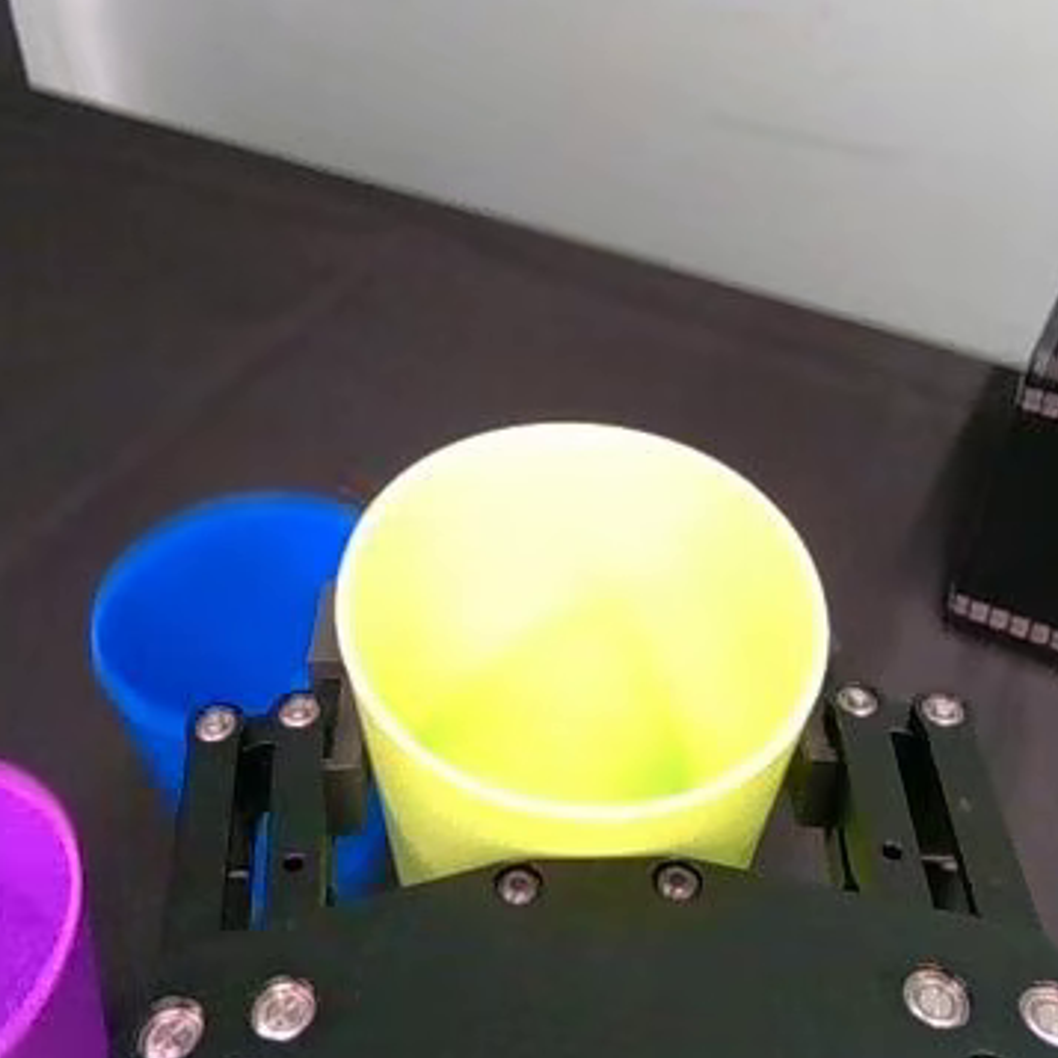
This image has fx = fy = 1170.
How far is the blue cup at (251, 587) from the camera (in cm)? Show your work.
Actual span ≈ 6.5 cm
Opposite edges: (116, 707), (345, 504)
Apparent span = √((345 - 116)² + (707 - 504)²) = 306 px
Distance from the camera = focal length × actual span / apparent span = 1170 × 6.5 / 306 = 24.9 cm
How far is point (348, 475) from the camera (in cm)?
39.4
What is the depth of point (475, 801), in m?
0.134
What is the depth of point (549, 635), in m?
0.187
